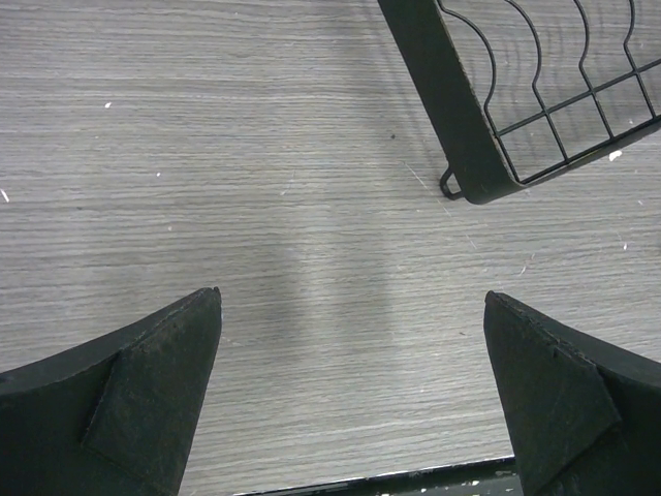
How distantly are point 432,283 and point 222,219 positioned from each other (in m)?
0.128

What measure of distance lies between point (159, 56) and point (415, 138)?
6.04 inches

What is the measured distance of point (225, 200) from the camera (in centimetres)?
25.5

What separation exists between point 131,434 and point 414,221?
0.205m

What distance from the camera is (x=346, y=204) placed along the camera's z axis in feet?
0.865

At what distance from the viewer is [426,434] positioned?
263 millimetres

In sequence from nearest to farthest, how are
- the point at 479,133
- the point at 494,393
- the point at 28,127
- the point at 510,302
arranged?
the point at 510,302 → the point at 479,133 → the point at 28,127 → the point at 494,393

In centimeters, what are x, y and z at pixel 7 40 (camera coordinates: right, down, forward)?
(-16.9, -10.9, 24.3)

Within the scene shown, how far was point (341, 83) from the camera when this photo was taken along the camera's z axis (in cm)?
26.7

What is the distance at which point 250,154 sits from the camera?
0.258 meters

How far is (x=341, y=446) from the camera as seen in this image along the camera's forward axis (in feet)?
0.840

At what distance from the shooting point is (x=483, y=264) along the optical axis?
10.77 inches

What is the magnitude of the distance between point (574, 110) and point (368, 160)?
0.148m

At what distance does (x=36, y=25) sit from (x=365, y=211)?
0.202m

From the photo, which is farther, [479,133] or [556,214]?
[556,214]

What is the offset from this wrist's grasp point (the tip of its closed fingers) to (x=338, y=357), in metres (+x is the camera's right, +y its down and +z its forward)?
(-0.002, 0.044, 0.109)

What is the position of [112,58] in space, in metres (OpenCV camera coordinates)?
(-0.119, -0.103, 0.250)

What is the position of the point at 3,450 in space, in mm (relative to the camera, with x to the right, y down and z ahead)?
(-43, 27, 62)

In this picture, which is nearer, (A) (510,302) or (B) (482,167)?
(A) (510,302)

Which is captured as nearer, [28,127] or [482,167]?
[482,167]

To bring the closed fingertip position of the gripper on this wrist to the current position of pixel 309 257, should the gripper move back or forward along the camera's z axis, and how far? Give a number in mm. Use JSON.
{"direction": "forward", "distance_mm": 110}

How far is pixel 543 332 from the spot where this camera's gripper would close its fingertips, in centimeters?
6.4

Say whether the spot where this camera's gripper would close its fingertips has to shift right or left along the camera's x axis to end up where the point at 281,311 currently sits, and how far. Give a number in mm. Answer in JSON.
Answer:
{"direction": "left", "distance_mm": 34}

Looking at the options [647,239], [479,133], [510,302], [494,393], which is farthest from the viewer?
[647,239]

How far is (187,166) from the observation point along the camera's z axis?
253mm

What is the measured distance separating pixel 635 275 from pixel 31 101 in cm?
37.9

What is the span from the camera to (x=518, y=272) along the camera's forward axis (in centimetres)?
27.7
